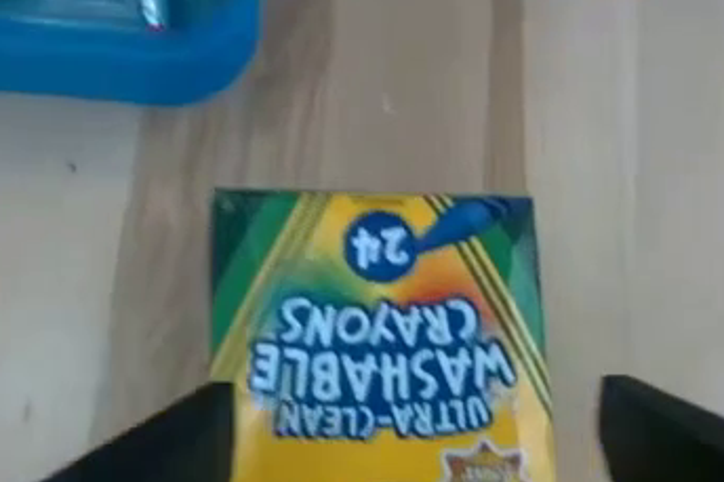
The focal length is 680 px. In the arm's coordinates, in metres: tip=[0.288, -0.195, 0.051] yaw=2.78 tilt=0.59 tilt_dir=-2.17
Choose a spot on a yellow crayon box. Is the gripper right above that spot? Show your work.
Yellow crayon box: pixel (379, 422)
Going straight down, the gripper lands at: (384, 416)
Offset right in the picture: about -0.001 m
Offset up in the picture: about -0.001 m
Picture right, in the arm's axes = (cos(yaw), sin(yaw)) = (cos(2.78), sin(2.78)) = (-0.935, 0.354)
Picture up, in the arm's axes = (-sin(yaw), cos(yaw)) = (-0.354, -0.935)
Move = offset right * picture right + offset up * picture up = -0.001 * (-0.935, 0.354) + (-0.001) * (-0.354, -0.935) = (0.001, 0.001) m
Goal = tip + move = (0.288, -0.195) + (0.001, 0.001) = (0.289, -0.194) m
Distance to move = sqrt(0.001^2 + 0.001^2) = 0.001 m
Lined up (within 0.02 m)? 0.001 < 0.02, so yes
